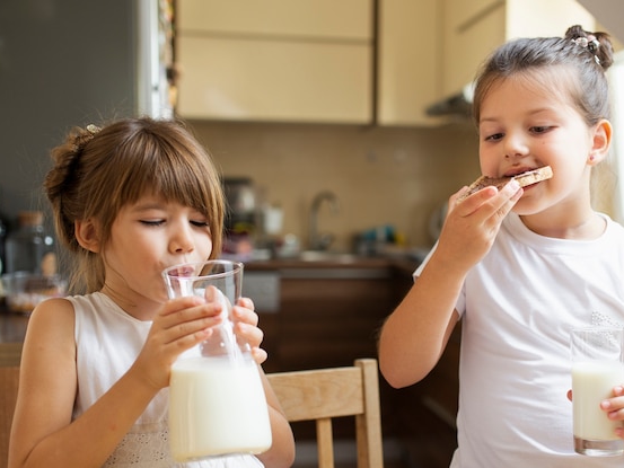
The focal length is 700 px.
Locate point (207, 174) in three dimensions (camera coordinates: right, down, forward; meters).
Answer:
(-0.14, -0.08, 0.93)

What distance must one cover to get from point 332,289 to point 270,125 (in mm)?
1037

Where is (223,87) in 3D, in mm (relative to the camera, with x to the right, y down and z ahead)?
(-426, -711, 3405)

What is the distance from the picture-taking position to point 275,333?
3.16 metres

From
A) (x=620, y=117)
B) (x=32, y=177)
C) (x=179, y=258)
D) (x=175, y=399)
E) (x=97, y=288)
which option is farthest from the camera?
(x=620, y=117)

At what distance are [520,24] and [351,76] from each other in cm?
95

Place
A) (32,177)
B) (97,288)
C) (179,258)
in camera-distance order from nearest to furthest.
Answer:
1. (179,258)
2. (97,288)
3. (32,177)

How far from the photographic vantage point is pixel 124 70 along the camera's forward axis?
1838 millimetres

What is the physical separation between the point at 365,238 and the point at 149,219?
2918 mm

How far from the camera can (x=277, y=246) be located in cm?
364

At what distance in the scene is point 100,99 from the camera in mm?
1817

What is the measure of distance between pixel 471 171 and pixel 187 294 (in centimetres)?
317

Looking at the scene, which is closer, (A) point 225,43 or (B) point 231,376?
(B) point 231,376

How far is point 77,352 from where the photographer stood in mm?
896

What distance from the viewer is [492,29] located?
9.79 ft

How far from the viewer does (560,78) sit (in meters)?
0.97

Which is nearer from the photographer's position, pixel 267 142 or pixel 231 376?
pixel 231 376

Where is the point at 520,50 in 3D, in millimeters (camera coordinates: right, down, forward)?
(297, -262, 998)

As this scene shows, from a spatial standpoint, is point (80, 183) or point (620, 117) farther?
point (620, 117)

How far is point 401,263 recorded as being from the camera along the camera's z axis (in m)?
3.06

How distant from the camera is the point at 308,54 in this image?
3.48m

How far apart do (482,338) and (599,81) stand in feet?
1.36

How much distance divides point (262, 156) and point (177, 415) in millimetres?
3117
